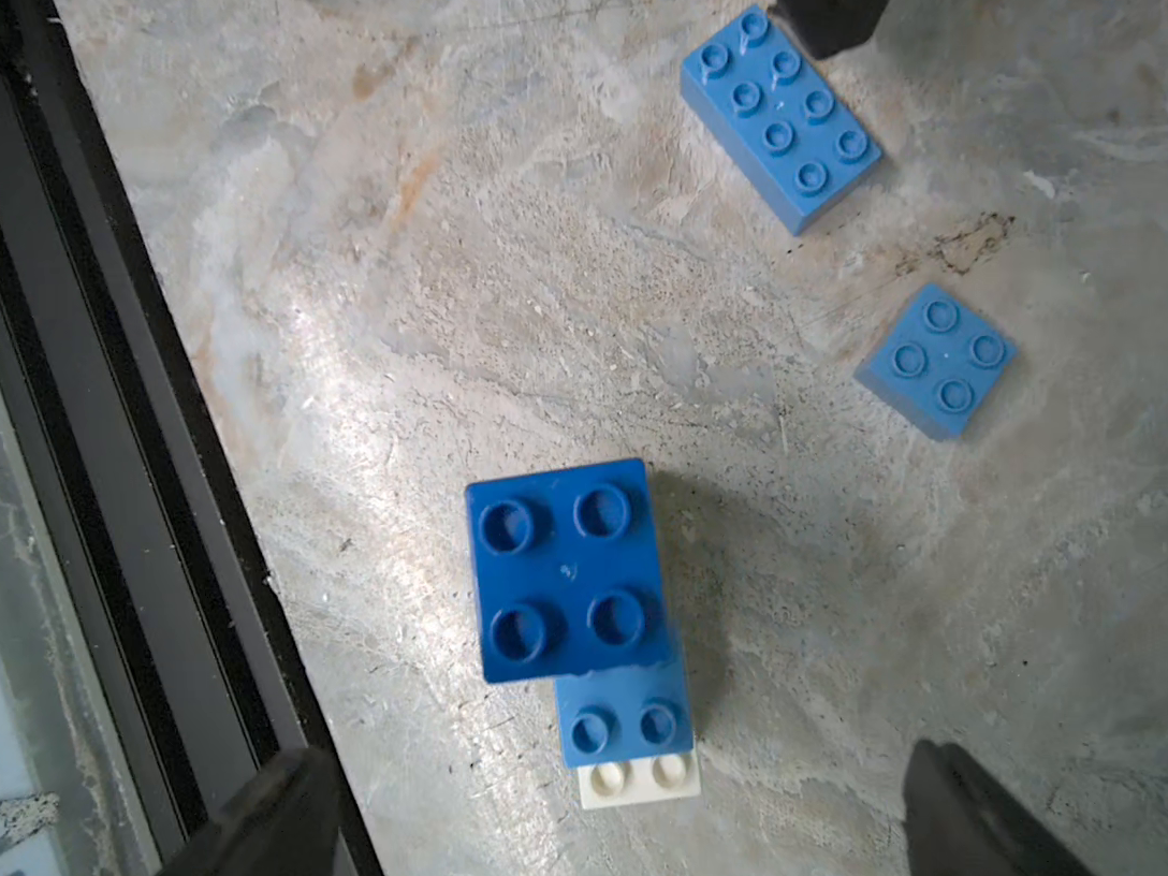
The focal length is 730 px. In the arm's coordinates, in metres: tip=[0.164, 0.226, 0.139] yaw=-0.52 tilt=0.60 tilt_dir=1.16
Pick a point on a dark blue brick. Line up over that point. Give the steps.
Dark blue brick: at (567, 573)
Where the gripper would land: (642, 605)
Offset right in the image ≈ -0.009 m
Offset up in the image ≈ 0.021 m
Image right, in the arm's axes = (cos(yaw), sin(yaw)) = (cos(-0.52), sin(-0.52)) = (0.868, -0.497)
Image up, in the arm's axes = (-sin(yaw), cos(yaw)) = (0.497, 0.868)
Move = offset right * image right + offset up * image up = -0.009 * (0.868, -0.497) + 0.021 * (0.497, 0.868) = (0.003, 0.023) m
Target = tip + move = (0.164, 0.226) + (0.003, 0.023) = (0.167, 0.249) m
Length of the move = sqrt(0.003^2 + 0.023^2) = 0.023 m
Lined up to begin with (within 0.02 m)? 0.023 >= 0.02, so no
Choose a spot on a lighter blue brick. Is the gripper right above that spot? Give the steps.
Lighter blue brick: at (621, 723)
Where the gripper would land: (642, 605)
Offset right in the image ≈ -0.003 m
Offset up in the image ≈ -0.018 m
Image right, in the arm's axes = (cos(yaw), sin(yaw)) = (cos(-0.52), sin(-0.52)) = (0.868, -0.497)
Image up, in the arm's axes = (-sin(yaw), cos(yaw)) = (0.497, 0.868)
Move = offset right * image right + offset up * image up = -0.003 * (0.868, -0.497) + (-0.018) * (0.497, 0.868) = (-0.012, -0.014) m
Target = tip + move = (0.164, 0.226) + (-0.012, -0.014) = (0.152, 0.212) m
Length of the move = sqrt((-0.012)^2 + (-0.014)^2) = 0.018 m
Lined up (within 0.02 m)? 0.018 < 0.02, so yes
